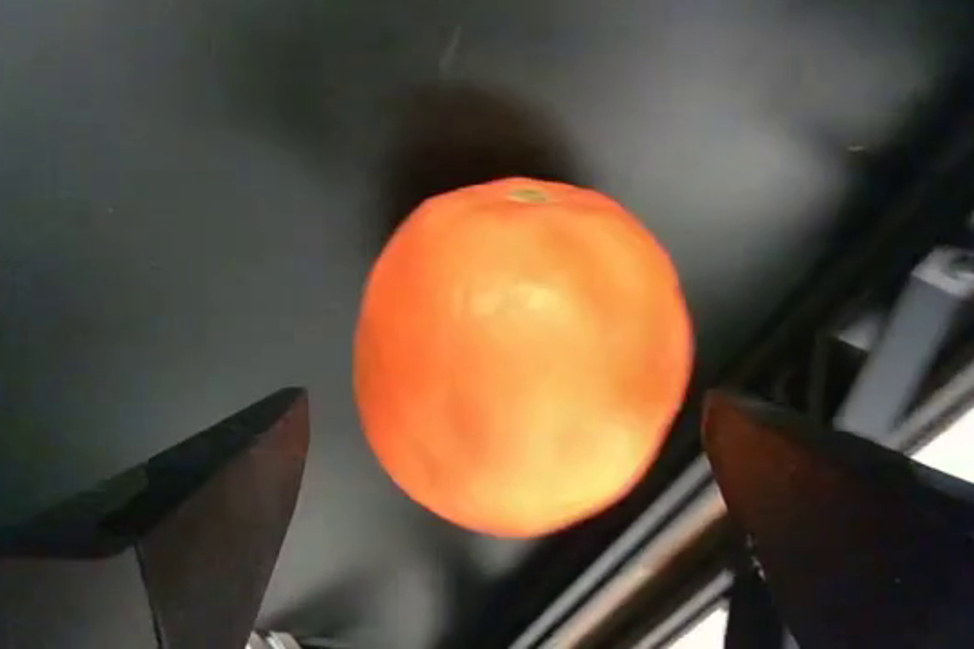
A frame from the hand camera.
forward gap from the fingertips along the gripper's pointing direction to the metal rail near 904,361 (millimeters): 58
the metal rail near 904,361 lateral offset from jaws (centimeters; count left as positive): -11.7
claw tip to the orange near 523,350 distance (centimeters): 1.4
